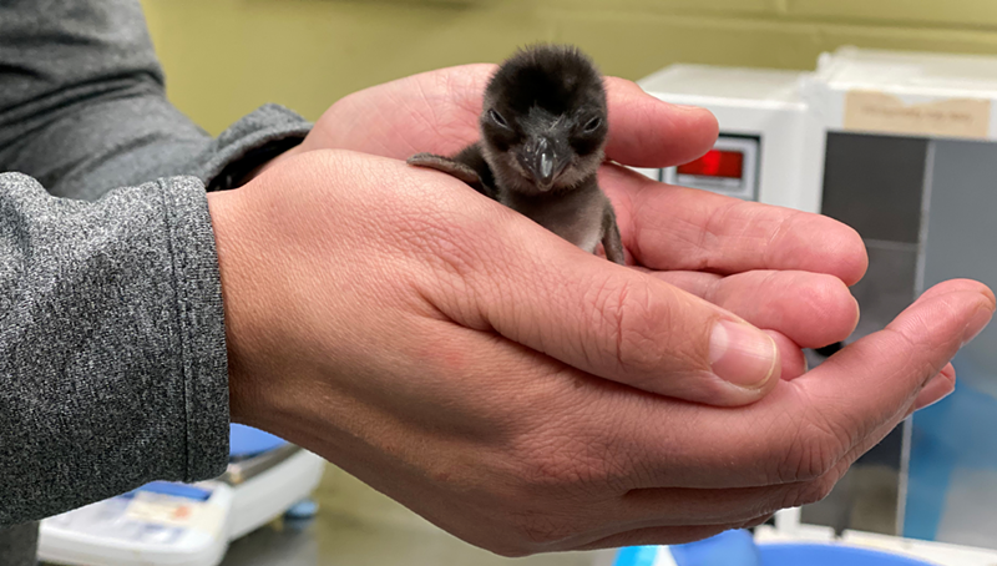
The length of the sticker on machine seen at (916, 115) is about 0.085 m.
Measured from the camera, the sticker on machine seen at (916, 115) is 0.791 m away.
